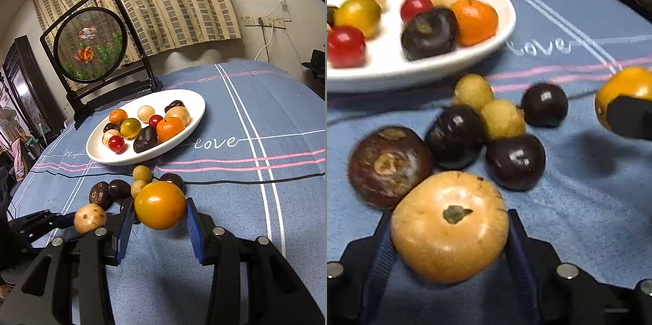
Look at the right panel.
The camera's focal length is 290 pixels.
Query: How far into the scene is the tan fruit near (x=449, y=227), counting from the camera? (in centimetres)
Result: Around 9.9 cm
Query: How far should the jaws open to grab the tan fruit near (x=449, y=227)? (in centimetres)
Result: Around 4.5 cm
